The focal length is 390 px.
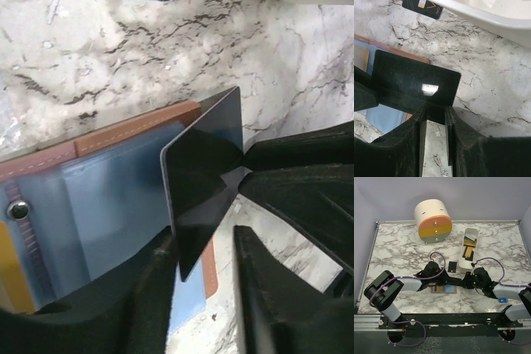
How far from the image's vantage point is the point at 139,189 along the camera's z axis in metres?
0.147

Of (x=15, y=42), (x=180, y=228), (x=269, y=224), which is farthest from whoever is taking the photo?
(x=269, y=224)

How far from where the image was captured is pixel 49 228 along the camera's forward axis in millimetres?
127

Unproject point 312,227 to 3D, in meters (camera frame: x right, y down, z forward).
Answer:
(0.067, 0.025, 0.187)

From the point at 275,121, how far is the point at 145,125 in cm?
10.0

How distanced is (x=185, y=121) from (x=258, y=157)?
5.0 cm

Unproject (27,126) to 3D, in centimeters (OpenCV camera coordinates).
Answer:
(-4.5, -1.5, 12.5)

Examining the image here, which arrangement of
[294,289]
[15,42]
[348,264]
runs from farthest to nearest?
1. [348,264]
2. [15,42]
3. [294,289]

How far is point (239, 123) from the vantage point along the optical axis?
18.6 cm

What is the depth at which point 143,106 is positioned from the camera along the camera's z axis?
15.3 cm

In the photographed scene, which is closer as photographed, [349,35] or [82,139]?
[82,139]

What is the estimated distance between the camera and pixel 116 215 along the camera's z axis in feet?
0.466

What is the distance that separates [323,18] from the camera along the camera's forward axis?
230mm

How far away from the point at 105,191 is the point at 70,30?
52mm

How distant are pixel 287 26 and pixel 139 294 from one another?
0.176 m

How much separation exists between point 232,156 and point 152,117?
48 millimetres

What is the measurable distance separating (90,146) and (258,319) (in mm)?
90

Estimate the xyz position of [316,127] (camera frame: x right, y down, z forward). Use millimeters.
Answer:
(96, -34, 258)

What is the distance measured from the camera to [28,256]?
125 millimetres

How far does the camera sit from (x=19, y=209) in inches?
4.74

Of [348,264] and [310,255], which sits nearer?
[348,264]

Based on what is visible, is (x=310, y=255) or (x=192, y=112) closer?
(x=192, y=112)

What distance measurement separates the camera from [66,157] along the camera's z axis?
13.2cm
